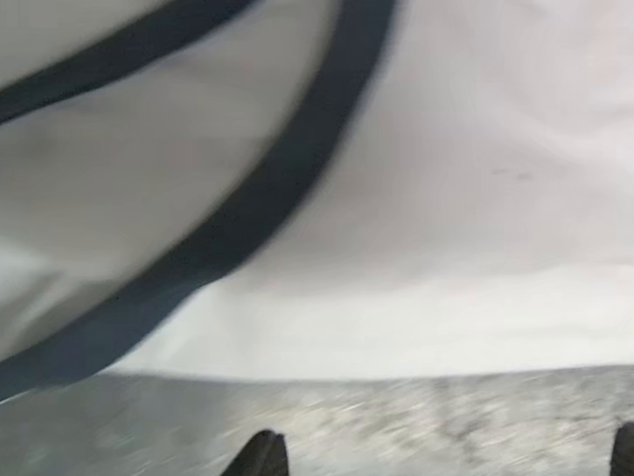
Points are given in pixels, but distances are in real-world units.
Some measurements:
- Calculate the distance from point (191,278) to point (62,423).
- 5.6 cm.
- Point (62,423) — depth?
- 20.9 cm.
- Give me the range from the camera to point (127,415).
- 20.7 cm.
